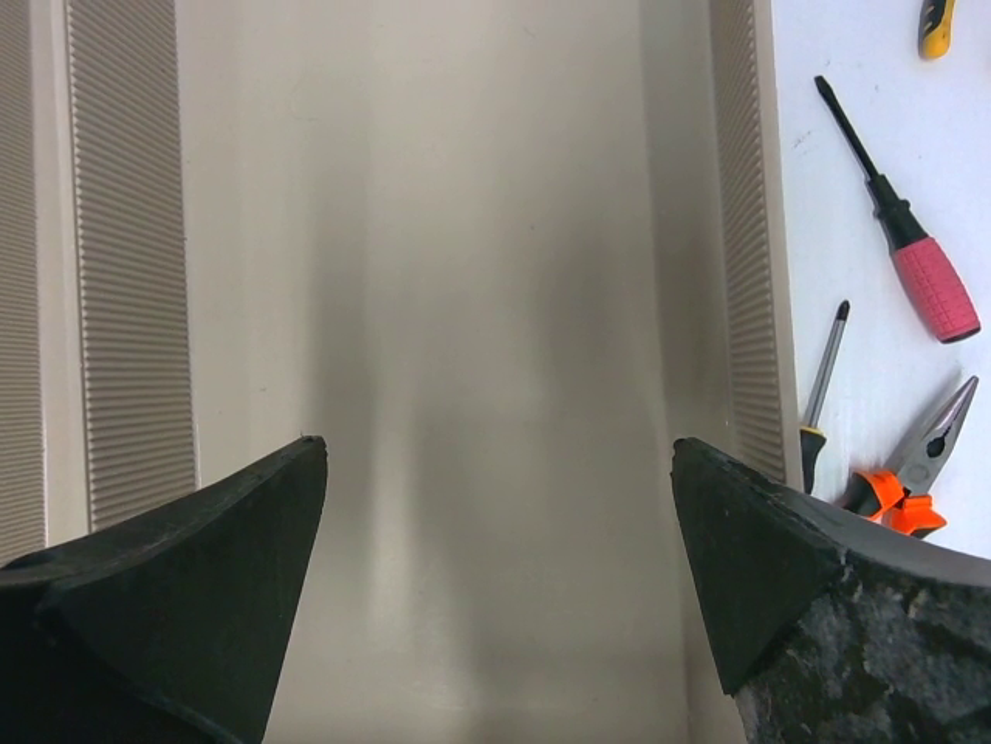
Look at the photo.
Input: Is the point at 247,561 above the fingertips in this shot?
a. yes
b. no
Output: b
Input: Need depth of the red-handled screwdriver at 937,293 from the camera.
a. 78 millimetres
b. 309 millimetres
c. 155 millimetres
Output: b
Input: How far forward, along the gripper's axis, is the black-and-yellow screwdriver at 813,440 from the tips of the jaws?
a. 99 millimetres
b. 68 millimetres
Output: a
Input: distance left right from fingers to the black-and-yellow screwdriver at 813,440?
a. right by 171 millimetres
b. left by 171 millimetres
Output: a
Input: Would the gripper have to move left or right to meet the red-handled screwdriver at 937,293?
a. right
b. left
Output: a
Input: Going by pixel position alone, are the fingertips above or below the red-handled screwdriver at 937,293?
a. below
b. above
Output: a
